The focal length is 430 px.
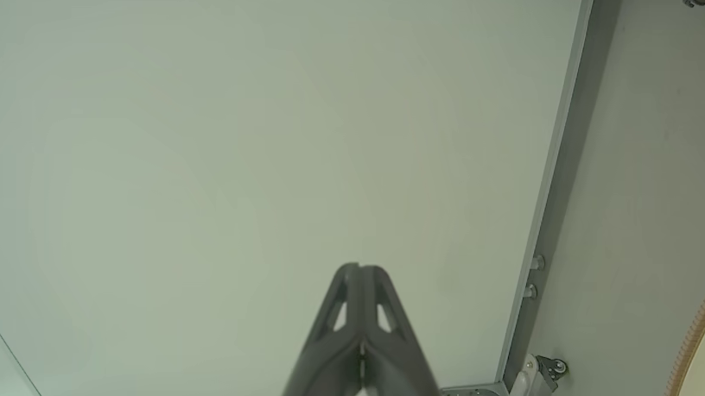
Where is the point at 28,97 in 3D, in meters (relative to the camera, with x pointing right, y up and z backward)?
(-0.521, 0.161, -0.683)

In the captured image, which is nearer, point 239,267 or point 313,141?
point 313,141

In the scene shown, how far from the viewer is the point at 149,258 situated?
0.83m

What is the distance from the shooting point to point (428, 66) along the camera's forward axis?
72.0 cm

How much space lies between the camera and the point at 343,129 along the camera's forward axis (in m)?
0.76

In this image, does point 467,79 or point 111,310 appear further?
point 111,310

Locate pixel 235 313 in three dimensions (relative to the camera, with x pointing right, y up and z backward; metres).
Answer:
(-0.257, -0.255, -0.910)

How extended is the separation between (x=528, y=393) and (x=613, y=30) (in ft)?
2.40

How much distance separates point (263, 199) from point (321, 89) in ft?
0.76

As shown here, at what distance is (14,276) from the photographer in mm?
819

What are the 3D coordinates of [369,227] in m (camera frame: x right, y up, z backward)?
(0.034, -0.060, -0.845)

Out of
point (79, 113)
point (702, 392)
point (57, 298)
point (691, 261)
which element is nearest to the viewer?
point (702, 392)

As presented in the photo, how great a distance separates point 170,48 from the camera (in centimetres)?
67.5

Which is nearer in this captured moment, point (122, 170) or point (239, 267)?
point (122, 170)

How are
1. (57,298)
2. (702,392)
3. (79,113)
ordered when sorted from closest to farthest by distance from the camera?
1. (702,392)
2. (79,113)
3. (57,298)

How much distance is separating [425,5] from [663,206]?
466mm

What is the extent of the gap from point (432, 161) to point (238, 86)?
363 millimetres

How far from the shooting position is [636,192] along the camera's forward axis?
2.233 feet

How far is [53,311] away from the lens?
0.87 meters

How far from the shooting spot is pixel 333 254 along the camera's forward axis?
86.4 cm

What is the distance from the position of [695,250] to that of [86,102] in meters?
0.94

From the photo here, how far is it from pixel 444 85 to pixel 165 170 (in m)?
0.51

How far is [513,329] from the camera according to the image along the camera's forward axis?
39.59 inches
